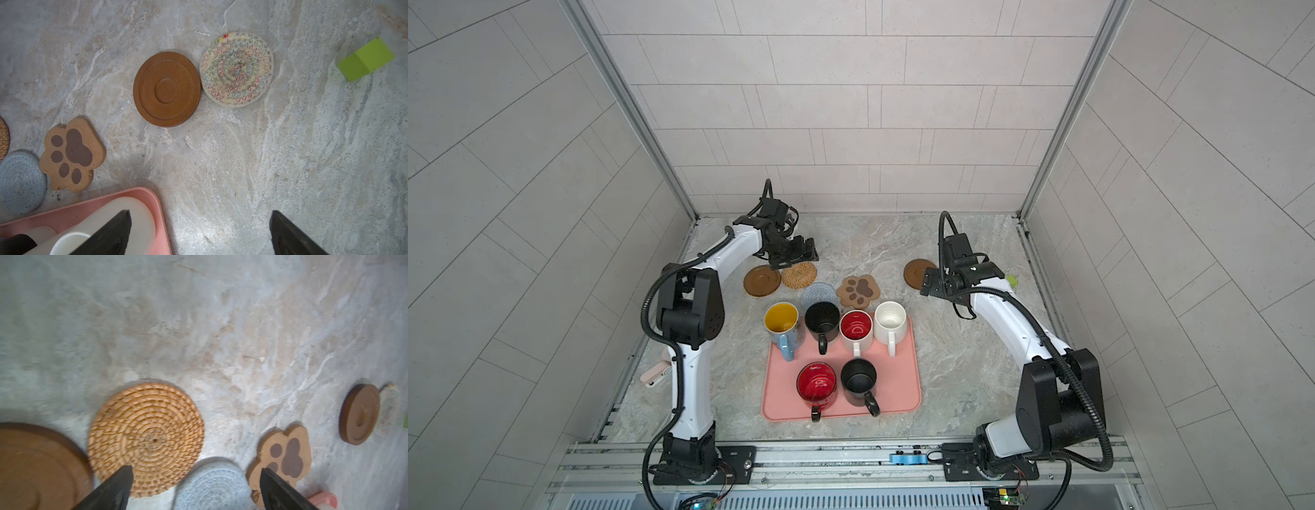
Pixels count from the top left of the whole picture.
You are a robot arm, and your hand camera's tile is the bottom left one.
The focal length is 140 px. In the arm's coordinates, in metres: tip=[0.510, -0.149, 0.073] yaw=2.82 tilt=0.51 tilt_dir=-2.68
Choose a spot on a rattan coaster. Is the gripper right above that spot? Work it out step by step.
Rattan coaster: pixel (145, 438)
Where the gripper would land: (175, 437)
Gap right in the picture: about -0.028 m
Gap up in the picture: about 0.003 m
Picture right, in the arm's axes = (cos(yaw), sin(yaw)) = (cos(2.82), sin(2.82)) = (-0.949, 0.316)
Picture up, in the arm's axes = (-sin(yaw), cos(yaw)) = (-0.316, -0.949)
Move = gap right * picture right + gap up * picture up = -0.028 * (-0.949, 0.316) + 0.003 * (-0.316, -0.949) = (0.026, -0.012) m
New position = tip + move = (0.510, -0.149) + (0.026, -0.012) = (0.536, -0.161) m
Distance to move = sqrt(0.026^2 + (-0.012)^2) = 0.029 m
Lined up (within 0.02 m)? 0.029 >= 0.02, so no
